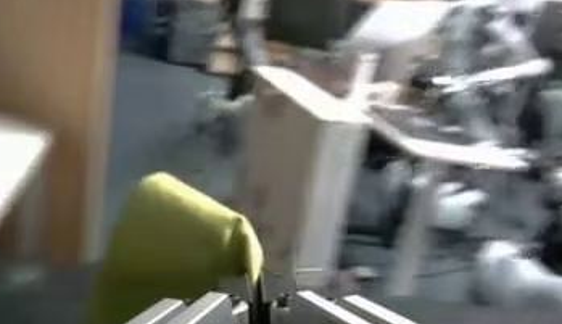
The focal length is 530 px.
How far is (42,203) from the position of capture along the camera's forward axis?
1.13 metres

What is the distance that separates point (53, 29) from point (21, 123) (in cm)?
23.4

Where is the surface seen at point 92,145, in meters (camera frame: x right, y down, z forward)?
(-0.393, -0.034, 1.071)

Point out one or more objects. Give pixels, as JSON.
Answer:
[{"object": "shirt", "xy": [173, 245]}]

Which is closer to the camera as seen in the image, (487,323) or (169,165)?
(487,323)

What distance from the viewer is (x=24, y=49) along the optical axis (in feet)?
3.50

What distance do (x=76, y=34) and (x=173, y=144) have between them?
9.033 ft

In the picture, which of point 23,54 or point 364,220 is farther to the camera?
point 364,220

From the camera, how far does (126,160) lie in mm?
3232

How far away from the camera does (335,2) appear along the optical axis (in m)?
2.23

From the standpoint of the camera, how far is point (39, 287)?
0.60 meters

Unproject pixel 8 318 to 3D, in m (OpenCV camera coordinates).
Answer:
(-0.289, 0.166, 0.537)

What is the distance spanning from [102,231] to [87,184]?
134.8 centimetres

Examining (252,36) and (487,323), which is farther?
(252,36)

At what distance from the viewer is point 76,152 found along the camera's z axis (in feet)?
3.53

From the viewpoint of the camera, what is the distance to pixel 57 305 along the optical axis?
1.889 ft

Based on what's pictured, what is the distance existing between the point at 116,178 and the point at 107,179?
0.219 feet

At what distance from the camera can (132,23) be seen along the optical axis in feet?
19.94
